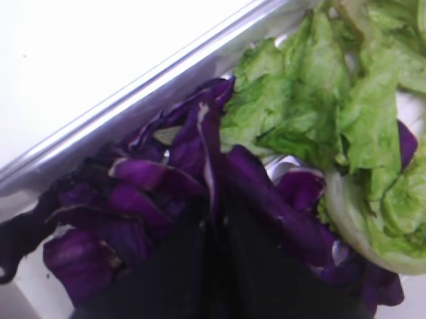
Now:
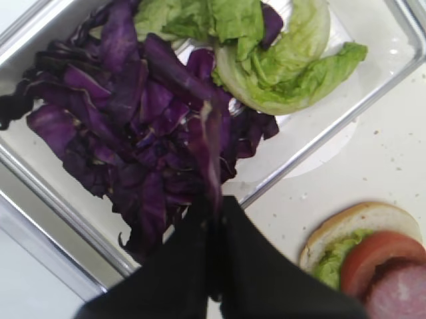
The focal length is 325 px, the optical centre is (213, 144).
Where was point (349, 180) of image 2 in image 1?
out of view
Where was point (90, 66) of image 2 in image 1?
[150, 183]
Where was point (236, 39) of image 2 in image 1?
[370, 170]
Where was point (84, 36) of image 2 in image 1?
[147, 141]
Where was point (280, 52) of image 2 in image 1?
[417, 186]
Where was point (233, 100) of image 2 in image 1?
[338, 242]
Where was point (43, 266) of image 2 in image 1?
out of view
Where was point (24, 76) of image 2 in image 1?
[53, 186]
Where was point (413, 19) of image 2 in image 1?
out of view
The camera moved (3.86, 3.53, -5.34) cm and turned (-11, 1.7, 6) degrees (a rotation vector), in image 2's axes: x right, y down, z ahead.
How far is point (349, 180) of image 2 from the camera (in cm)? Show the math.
Match in image 1: out of view, so can't triangulate
Depth ≈ 22.2 cm
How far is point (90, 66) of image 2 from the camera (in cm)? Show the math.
Match in image 1: (150, 183)
Lens distortion: small
With the camera's turn undone = (150, 183) rotated by (11, -1.7, -6) degrees = (142, 127)
Disparity in y = 127 − 66 = 61 px
Pixels from centre = 127 − 144 = -17 px
Depth = (focal length × move down − pixels from centre × move ahead) / disparity = (325 × 3.53 − (-17) × (-5.34)) / 61 = (1147.25 − 90.78) / 61 = 1056.47 / 61 = 17.3 cm
